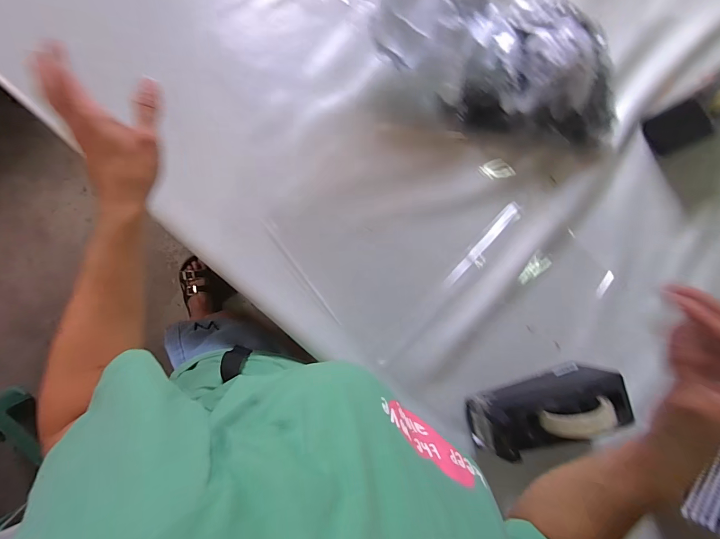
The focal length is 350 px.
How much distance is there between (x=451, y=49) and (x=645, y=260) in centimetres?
47.8

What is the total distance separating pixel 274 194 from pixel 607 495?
50.5cm

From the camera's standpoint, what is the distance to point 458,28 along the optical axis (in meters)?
0.480

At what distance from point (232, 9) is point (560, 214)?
57.8 centimetres

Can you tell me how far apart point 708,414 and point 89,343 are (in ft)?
1.536

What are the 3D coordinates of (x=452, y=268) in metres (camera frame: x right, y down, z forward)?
(0.145, -0.001, 0.546)

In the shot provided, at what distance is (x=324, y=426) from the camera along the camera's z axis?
0.706ft

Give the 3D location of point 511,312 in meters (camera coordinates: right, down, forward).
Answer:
(0.242, 0.070, 0.553)

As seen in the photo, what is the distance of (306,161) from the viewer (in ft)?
1.733

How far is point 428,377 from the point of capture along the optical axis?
51.7 cm

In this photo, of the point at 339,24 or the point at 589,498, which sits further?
the point at 339,24

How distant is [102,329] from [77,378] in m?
0.041

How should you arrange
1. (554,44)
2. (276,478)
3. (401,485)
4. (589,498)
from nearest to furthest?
(276,478) → (401,485) → (589,498) → (554,44)

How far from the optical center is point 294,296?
504 mm

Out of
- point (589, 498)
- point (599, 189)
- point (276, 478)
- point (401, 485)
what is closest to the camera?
point (276, 478)

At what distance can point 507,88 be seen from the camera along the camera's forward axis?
1.703 feet

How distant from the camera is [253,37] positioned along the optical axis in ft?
1.726

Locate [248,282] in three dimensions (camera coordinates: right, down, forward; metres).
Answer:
(-0.154, 0.019, 0.493)

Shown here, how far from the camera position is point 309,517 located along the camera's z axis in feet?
0.529

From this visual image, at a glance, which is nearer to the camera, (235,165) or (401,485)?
(401,485)

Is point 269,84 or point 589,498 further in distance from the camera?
point 269,84

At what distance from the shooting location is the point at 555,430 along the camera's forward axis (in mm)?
449

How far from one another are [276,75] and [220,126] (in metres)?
0.114
